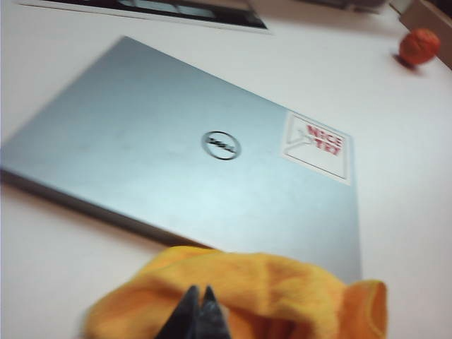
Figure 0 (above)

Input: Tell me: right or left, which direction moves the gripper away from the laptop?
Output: right
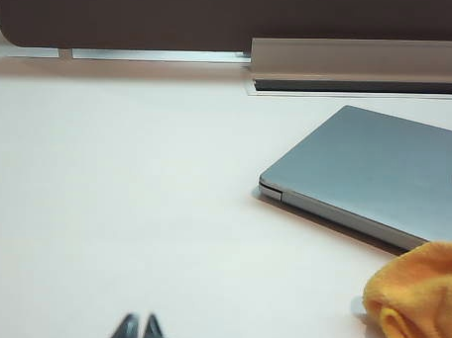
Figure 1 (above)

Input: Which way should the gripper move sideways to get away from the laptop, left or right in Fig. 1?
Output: left
